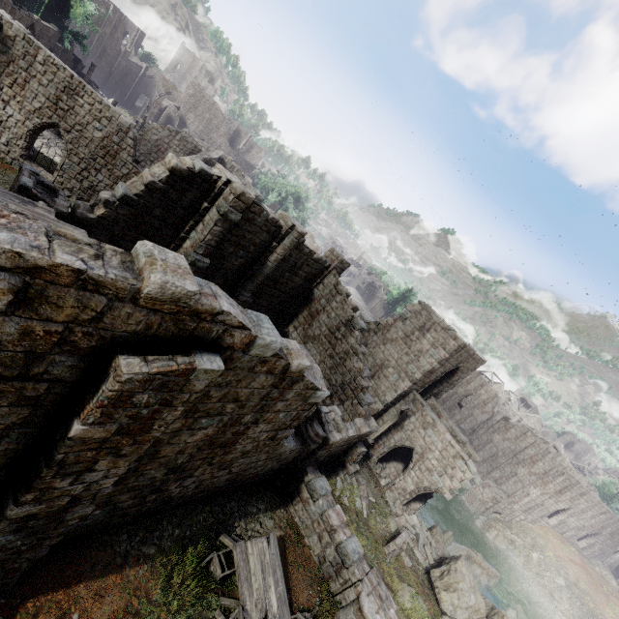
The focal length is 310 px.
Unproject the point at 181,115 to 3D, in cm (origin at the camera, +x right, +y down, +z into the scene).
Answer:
(-2823, -4272, 6819)

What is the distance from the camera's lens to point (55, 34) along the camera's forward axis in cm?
3269

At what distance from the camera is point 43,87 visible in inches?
656

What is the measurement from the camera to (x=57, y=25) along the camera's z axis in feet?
109

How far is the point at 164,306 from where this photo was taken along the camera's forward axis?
11.7 ft

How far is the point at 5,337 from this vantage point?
9.75ft

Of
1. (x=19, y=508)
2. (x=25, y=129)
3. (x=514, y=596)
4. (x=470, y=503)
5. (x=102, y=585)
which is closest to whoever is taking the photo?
(x=19, y=508)

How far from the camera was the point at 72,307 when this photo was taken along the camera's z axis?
3094mm

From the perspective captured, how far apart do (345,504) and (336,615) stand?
4.90 meters

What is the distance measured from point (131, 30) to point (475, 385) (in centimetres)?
9290

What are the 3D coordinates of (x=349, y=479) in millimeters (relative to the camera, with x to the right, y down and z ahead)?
(2116, 8946, 16312)

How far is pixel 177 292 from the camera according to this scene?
3.52 metres

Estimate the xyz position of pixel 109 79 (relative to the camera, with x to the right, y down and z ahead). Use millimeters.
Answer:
(-38235, -43975, 59250)

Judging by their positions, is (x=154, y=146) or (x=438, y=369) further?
(x=154, y=146)

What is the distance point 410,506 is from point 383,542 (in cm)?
792

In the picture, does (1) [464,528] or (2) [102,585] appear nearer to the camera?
(2) [102,585]

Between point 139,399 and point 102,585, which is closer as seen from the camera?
point 139,399

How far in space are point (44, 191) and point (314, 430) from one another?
12705mm

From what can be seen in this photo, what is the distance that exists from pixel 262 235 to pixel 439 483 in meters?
17.3

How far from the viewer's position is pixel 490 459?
131ft

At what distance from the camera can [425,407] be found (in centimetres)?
2006

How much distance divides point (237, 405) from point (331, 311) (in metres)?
13.3

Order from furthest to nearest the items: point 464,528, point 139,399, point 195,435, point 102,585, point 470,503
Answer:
point 470,503
point 464,528
point 102,585
point 195,435
point 139,399
